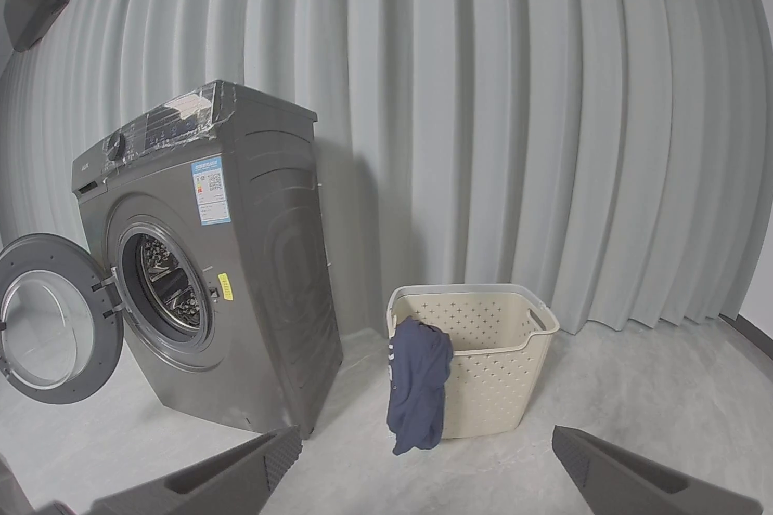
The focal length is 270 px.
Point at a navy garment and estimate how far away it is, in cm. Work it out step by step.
Location: (419, 383)
Endpoints: (390, 385), (445, 387)
Size in the image = √((445 - 390)² + (387 - 385)²) = 55 px
Real size ≈ 10.7 cm
Distance = focal length × real size / size in the image = 270 × 10.7 / 55 = 52.5 cm
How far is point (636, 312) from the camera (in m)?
1.11
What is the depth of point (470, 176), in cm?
87.4
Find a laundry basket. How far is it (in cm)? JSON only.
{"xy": [504, 352], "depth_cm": 55.0}
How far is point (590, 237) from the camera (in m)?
0.92
